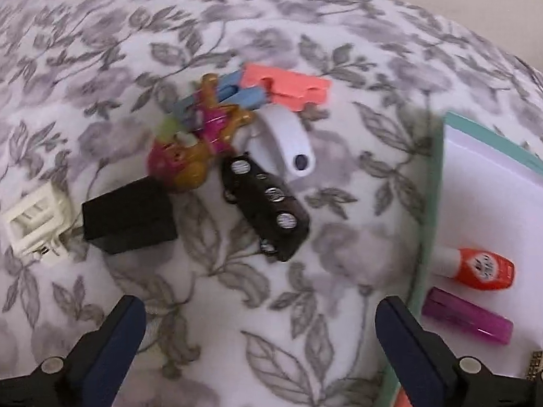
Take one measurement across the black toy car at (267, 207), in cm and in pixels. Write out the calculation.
Real size ≈ 7.0 cm
Endpoints: (231, 153), (297, 251)
Apparent size = √((297 - 231)² + (251 - 153)²) = 118 px
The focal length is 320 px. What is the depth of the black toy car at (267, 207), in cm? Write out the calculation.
Depth = focal length · real size / apparent size = 320 · 7.0 / 118 = 19.0 cm
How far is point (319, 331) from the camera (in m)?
0.182
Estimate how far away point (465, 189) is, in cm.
21.6
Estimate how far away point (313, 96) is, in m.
0.247
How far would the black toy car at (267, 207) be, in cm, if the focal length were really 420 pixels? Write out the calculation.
Depth = focal length · real size / apparent size = 420 · 7.0 / 118 = 24.9 cm
